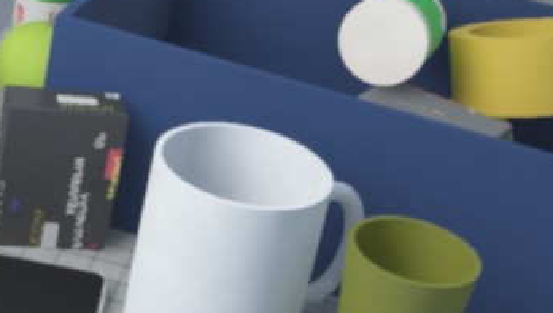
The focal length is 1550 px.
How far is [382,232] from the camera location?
792mm

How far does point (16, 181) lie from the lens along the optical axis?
2.790 feet

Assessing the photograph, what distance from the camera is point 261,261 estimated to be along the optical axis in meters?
0.750

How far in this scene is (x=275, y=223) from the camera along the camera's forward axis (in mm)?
742

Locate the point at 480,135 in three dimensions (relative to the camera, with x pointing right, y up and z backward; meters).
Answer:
(0.110, 0.011, -0.841)

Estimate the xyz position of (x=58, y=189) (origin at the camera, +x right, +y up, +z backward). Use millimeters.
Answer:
(-121, -19, -859)

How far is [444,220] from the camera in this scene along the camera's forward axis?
0.862m

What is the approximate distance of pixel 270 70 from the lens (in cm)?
112.7

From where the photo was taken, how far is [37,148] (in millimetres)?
844

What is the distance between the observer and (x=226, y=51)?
3.706 feet

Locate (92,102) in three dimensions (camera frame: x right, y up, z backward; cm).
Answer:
(-10.1, 3.0, -85.3)

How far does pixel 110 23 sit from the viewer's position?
0.967 metres
